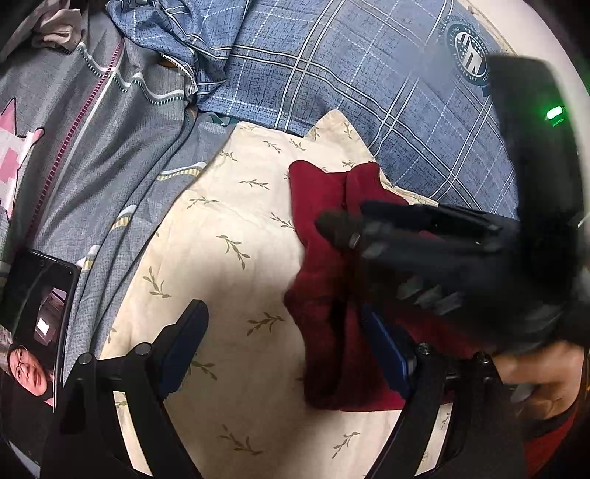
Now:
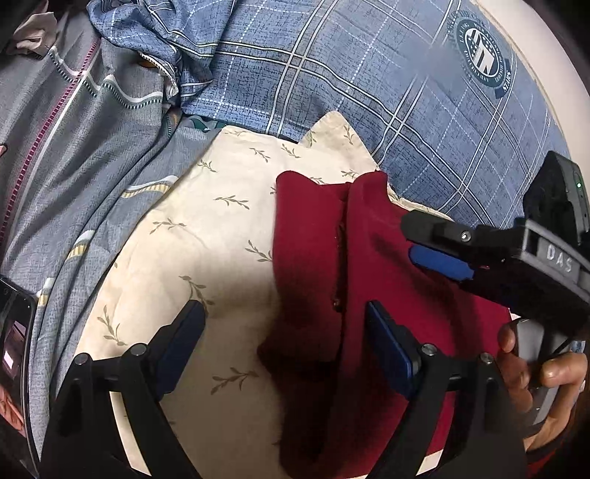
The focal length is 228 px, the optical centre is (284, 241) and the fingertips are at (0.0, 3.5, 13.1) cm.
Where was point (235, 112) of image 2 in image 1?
[246, 109]
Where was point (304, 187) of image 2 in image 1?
[312, 173]
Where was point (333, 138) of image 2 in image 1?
[334, 133]
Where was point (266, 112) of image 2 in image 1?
[274, 110]
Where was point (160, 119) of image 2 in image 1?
[183, 114]
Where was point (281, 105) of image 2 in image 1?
[288, 103]
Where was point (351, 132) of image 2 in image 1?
[350, 128]
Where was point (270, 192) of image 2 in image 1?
[284, 178]
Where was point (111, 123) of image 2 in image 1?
[138, 116]
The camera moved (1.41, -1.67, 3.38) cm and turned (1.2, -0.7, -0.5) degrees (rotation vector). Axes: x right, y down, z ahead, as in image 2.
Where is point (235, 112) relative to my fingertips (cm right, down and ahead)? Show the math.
In image 1: (246, 109)
Lens distortion: too large to triangulate
Depth by eye ≈ 25.4 cm
Right of the camera ≈ -6.3 cm
Down from the camera ≈ -16.5 cm
Offset = (right, down, depth) - fingertips = (-6.3, -16.5, 25.4) - (0.0, 3.5, 13.1) = (-6.3, -20.0, 12.3) cm
Between the fingers? no
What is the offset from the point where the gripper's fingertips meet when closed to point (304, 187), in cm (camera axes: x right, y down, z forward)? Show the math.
In image 1: (312, 173)
Lens distortion: too large to triangulate
Depth by eye ≈ 16.6 cm
Right of the camera = (x - centre x) × depth / focal length = (304 - 284) × 16.6 / 228 = 1.5 cm
Down from the camera = (y - centre y) × depth / focal length = (187 - 241) × 16.6 / 228 = -3.9 cm
Offset = (right, down, depth) - fingertips = (1.5, -3.9, 16.6) - (0.0, 3.5, 13.1) = (1.5, -7.4, 3.5) cm
Between the fingers? no
